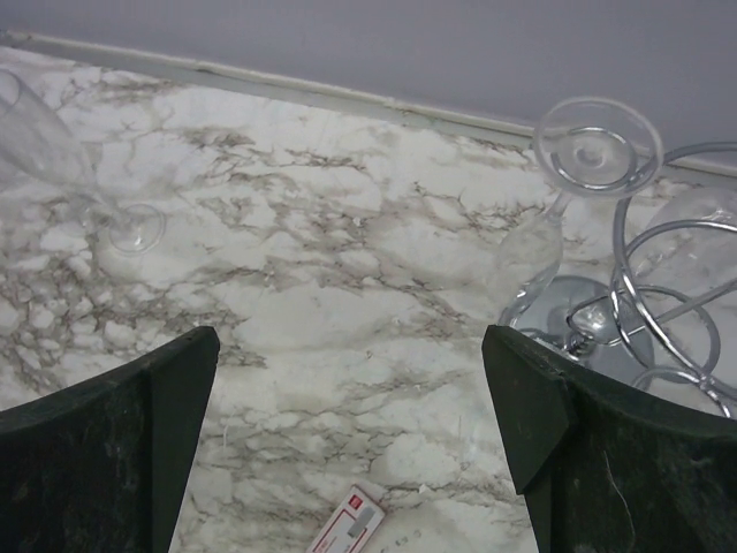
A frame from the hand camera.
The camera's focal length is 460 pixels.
- fingertip advance needed to reach the small red-and-white box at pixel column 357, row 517: 0.8 cm
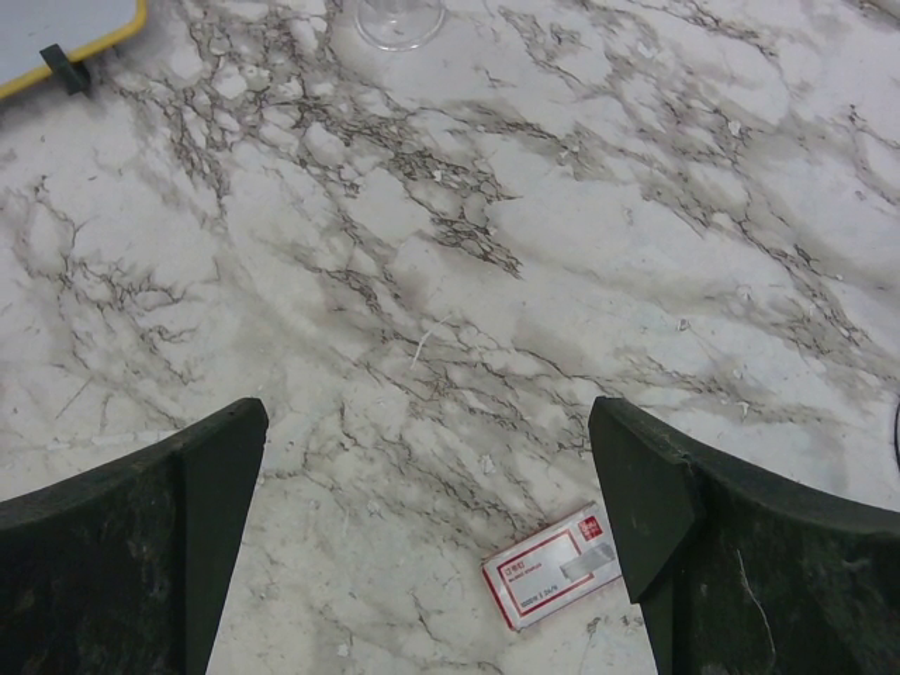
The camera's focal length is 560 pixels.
- fingertip advance needed to reach the small red-and-white box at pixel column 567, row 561: 1.1 cm
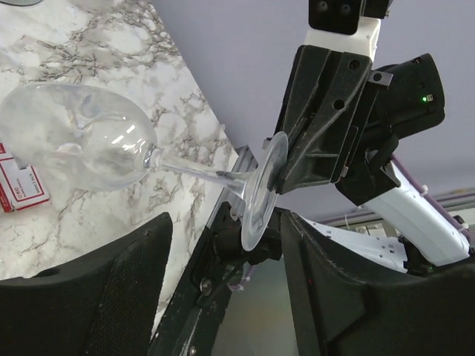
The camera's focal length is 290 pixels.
- fingertip advance needed to reach the small red-and-white box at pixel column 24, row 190: 9.1 cm
